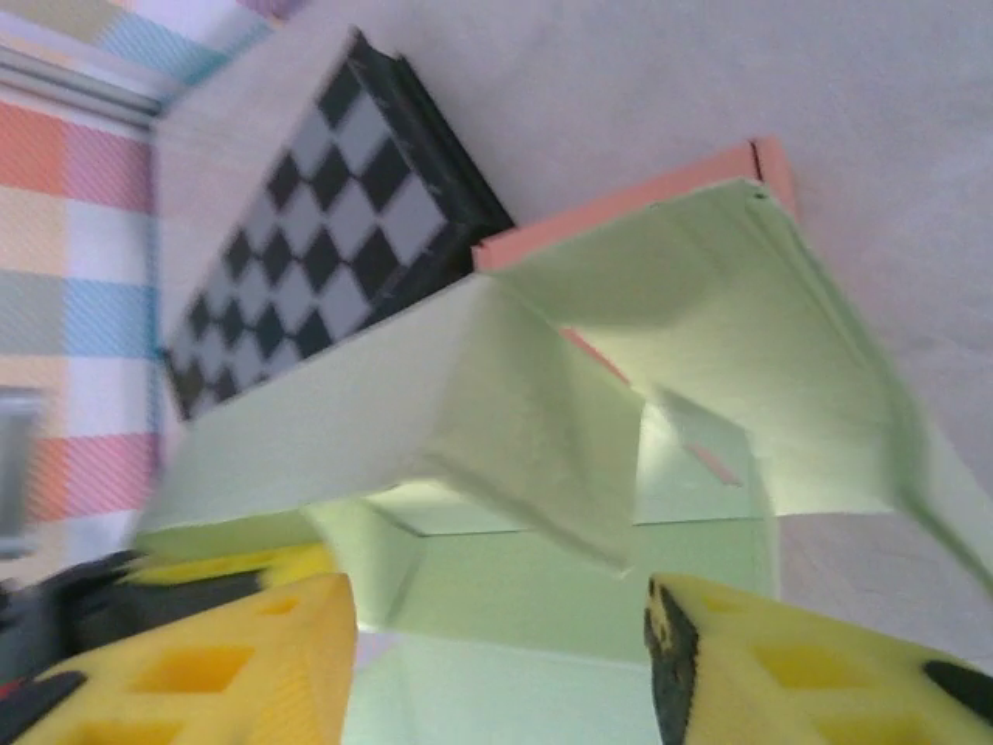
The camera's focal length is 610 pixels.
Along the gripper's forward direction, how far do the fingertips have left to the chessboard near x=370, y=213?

Only counting the approach direction, the chessboard near x=370, y=213 is forward of the fingertip plane by 33cm.

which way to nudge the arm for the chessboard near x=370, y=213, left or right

To line up with the chessboard near x=370, y=213, the gripper must shift left.

